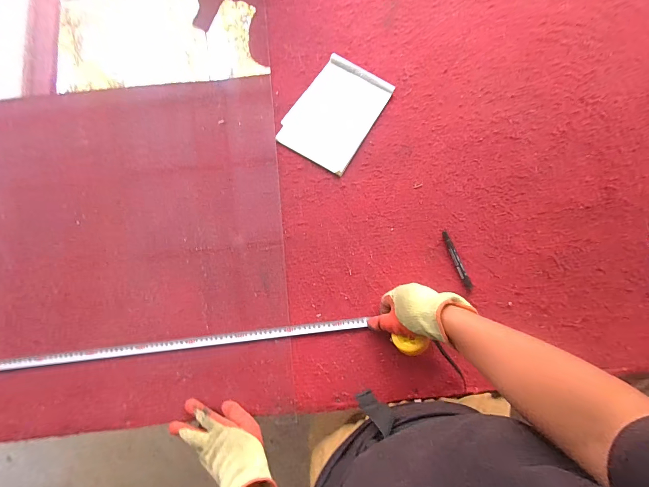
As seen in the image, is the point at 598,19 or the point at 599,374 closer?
the point at 599,374

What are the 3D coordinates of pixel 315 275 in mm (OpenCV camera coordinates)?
(-18, 66, 653)

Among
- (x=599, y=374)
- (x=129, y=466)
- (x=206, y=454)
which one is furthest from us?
(x=129, y=466)

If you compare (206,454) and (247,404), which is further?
(247,404)

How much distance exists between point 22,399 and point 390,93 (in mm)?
1008

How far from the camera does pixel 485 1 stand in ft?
2.701

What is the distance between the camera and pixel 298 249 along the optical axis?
666 millimetres

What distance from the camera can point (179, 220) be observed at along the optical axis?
2.224 feet

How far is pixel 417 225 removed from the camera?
68.1cm

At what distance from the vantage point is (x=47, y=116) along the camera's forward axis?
752mm

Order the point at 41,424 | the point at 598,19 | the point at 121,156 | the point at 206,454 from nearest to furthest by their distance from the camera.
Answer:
the point at 206,454 < the point at 41,424 < the point at 121,156 < the point at 598,19

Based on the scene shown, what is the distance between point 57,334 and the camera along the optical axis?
61.2cm

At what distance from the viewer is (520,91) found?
0.762 meters

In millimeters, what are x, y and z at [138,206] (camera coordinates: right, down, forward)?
(-413, -82, 688)

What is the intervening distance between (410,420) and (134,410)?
0.519m

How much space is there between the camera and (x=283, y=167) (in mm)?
707

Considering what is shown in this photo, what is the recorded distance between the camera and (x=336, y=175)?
702 millimetres

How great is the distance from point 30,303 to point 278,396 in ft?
1.752

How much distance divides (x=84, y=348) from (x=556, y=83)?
1223mm

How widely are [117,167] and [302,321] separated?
0.547 metres

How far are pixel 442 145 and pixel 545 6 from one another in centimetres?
51.1

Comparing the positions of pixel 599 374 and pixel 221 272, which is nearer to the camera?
pixel 599 374

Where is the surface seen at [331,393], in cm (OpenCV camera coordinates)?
(1.5, 29.4, 60.7)
